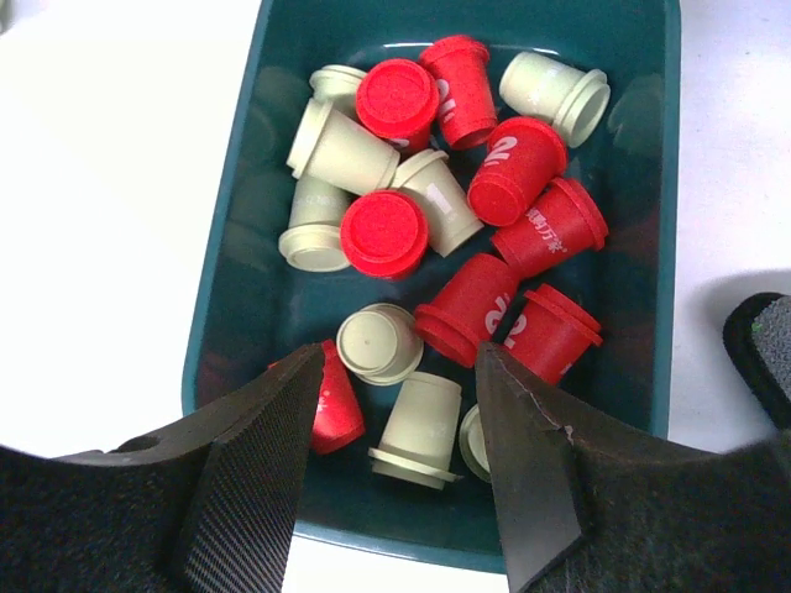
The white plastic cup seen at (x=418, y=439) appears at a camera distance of 19.3 cm.
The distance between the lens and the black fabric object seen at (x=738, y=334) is 18.8 cm.
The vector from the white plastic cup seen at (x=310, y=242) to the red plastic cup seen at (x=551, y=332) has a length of 10.8 cm.
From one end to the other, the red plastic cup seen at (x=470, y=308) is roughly 4.7 cm.
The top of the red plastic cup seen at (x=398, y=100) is 4.5 cm above the tabletop.
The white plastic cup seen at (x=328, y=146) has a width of 2.8 cm.
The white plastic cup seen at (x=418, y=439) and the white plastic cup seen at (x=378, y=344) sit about 4.1 cm from each other.
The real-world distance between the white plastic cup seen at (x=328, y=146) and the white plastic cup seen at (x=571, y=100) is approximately 10.6 cm.
